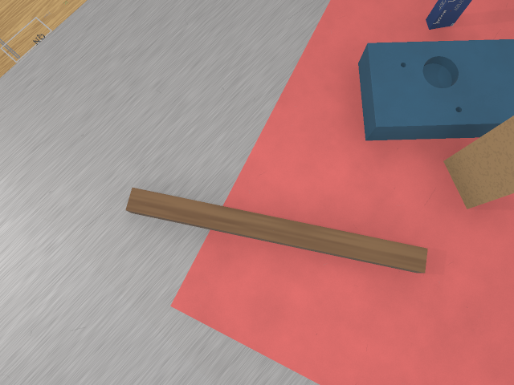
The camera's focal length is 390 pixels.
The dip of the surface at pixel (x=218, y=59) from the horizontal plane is 0 deg.
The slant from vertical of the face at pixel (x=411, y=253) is 90 deg.
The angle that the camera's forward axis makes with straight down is 13 deg.
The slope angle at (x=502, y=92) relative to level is 0 deg.
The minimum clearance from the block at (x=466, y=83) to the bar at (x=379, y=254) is 9 cm.
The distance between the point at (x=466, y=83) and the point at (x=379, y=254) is 17 cm.
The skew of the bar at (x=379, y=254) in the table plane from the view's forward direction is 78 deg.
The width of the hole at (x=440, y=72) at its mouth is 3 cm.
